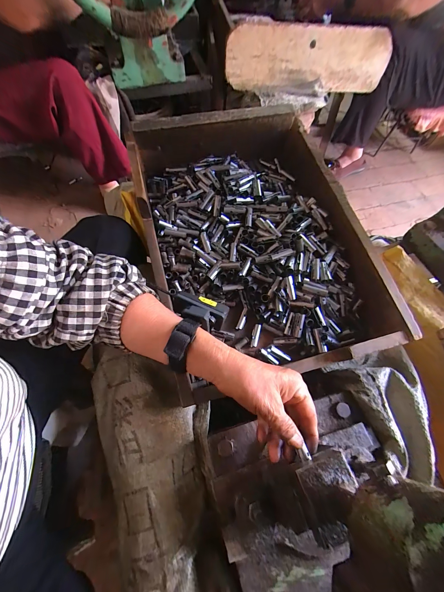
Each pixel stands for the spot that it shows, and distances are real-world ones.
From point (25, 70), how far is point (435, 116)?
153.7cm

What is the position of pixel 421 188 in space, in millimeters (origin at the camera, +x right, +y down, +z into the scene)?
(959, -516, 1192)

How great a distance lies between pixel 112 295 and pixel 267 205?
0.31 m

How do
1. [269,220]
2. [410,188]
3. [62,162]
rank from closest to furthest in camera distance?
[269,220], [62,162], [410,188]

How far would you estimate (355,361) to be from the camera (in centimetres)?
41.6

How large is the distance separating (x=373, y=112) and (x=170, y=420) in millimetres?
1284

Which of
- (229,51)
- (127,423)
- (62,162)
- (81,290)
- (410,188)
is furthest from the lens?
(410,188)

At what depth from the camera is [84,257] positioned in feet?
0.94

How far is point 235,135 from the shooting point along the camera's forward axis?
0.48 metres

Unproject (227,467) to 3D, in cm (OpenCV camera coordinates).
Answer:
(0.7, 20.7, 29.9)

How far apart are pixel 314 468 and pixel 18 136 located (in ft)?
3.62

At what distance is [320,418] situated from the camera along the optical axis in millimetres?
339

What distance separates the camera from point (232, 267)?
15.94 inches

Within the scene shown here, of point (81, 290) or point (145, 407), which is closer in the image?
point (81, 290)

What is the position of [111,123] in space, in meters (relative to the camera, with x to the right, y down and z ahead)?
(-0.341, -0.533, 0.766)

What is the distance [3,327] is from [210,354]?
0.20 metres

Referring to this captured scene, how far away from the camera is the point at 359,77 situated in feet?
2.68

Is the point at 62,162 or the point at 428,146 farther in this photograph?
the point at 428,146

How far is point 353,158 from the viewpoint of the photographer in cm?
115.8

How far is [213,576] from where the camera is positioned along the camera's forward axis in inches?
11.58

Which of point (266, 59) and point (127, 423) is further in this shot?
point (266, 59)

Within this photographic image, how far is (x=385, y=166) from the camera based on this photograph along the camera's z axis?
127.4 centimetres

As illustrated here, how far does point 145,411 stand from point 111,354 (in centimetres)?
10.5
